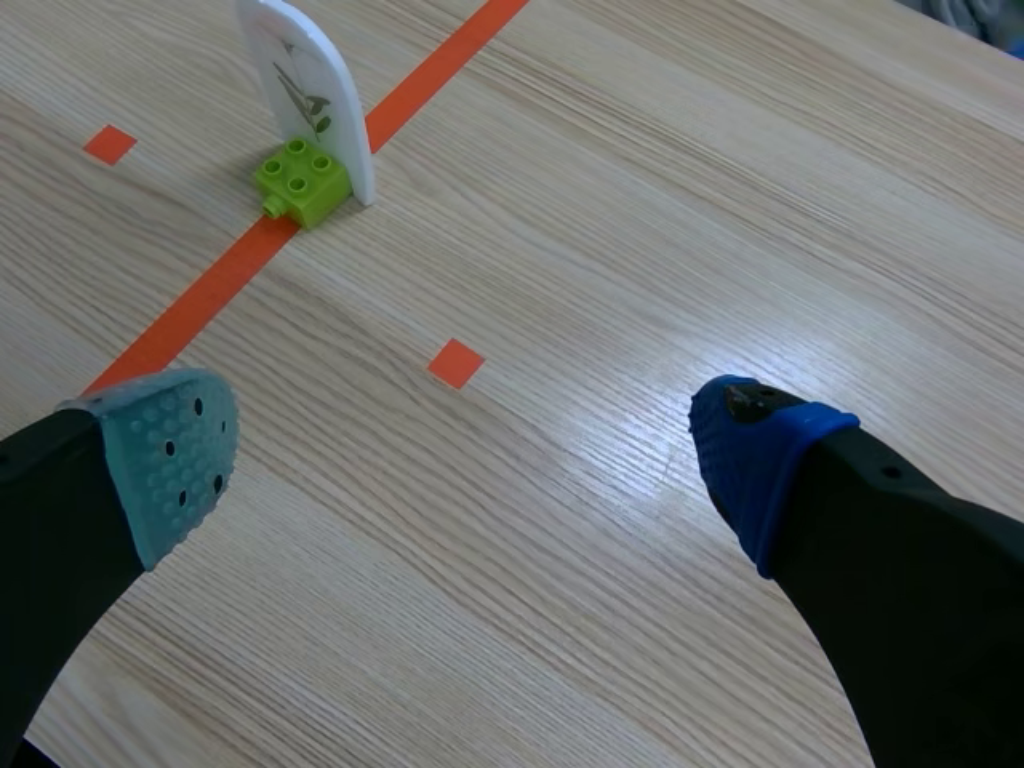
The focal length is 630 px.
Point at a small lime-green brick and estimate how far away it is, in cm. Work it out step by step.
Pixel: (304, 183)
Edge pixels: (267, 214), (331, 157)
Apparent size = √((331 - 267)² + (214 - 157)²) = 86 px
Actual size ≈ 4.2 cm
Distance = focal length · actual size / apparent size = 630 · 4.2 / 86 = 30.8 cm
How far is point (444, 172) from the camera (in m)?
0.34
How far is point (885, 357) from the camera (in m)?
0.32
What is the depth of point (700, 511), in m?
0.28
